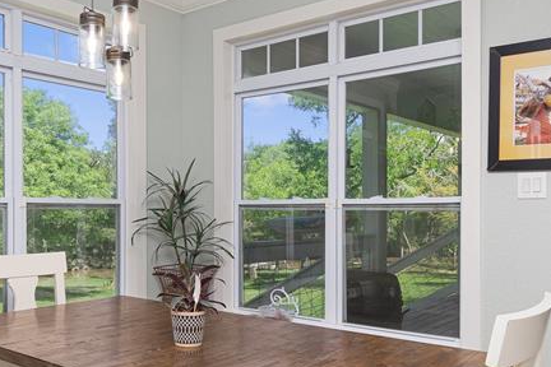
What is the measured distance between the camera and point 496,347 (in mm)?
1130

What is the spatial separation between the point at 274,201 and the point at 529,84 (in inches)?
68.5

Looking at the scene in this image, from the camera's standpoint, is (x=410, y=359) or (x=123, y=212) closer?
(x=410, y=359)

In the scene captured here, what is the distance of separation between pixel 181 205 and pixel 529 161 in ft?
7.44

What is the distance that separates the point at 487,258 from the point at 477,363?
4.35 ft

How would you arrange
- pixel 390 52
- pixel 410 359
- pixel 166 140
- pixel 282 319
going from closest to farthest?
pixel 410 359
pixel 282 319
pixel 390 52
pixel 166 140

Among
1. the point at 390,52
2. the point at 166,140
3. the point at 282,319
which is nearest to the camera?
the point at 282,319

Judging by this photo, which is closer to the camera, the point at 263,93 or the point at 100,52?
the point at 100,52

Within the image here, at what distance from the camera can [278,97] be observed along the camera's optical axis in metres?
3.92

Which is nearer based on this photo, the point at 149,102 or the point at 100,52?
the point at 100,52

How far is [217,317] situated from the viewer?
240 cm

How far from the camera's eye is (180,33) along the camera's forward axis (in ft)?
14.0

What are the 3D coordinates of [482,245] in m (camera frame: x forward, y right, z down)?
(2.94, 1.08, 0.34)

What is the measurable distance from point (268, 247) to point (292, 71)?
1247mm

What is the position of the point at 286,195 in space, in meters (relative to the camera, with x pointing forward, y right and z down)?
(3.85, 0.06, 0.10)

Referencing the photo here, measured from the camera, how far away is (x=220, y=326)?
7.27 ft

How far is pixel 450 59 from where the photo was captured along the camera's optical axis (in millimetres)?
3203

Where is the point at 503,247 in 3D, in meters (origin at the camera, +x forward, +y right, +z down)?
(2.88, 1.16, 0.35)

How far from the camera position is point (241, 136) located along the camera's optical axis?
13.4 feet

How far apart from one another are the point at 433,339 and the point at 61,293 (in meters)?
2.13

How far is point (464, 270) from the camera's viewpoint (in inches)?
117

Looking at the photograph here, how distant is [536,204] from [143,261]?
2538 millimetres

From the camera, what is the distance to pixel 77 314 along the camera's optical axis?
2.42 metres
